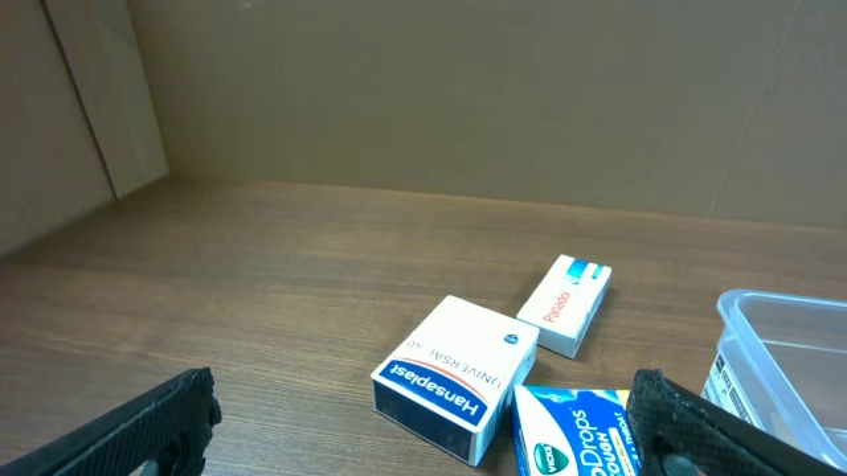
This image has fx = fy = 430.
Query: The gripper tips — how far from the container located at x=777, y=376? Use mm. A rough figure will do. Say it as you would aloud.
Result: One hundred ninety millimetres
